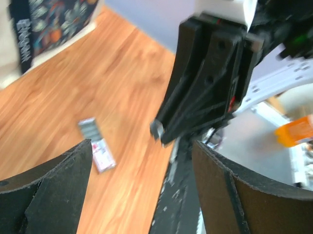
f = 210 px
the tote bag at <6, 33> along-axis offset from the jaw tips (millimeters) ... 262
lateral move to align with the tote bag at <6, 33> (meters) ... 0.238 left
